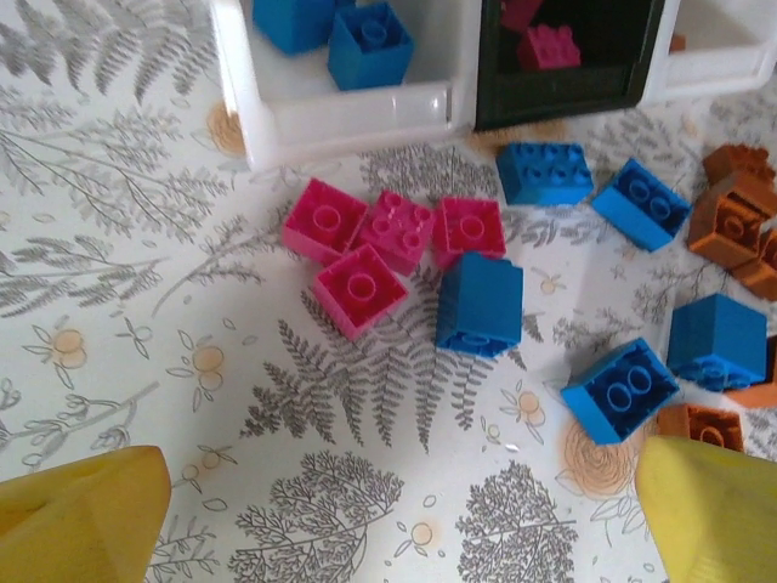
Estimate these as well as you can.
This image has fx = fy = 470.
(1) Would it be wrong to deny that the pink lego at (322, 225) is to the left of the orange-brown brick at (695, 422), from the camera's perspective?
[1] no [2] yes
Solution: 2
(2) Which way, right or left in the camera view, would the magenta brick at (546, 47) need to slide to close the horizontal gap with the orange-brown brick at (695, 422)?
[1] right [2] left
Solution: 1
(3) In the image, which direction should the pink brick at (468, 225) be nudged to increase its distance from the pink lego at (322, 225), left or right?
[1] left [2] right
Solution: 2
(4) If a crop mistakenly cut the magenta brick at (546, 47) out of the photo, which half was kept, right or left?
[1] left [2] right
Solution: 1
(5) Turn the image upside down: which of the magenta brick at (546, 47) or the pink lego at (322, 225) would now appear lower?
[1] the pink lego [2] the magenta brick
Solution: 2
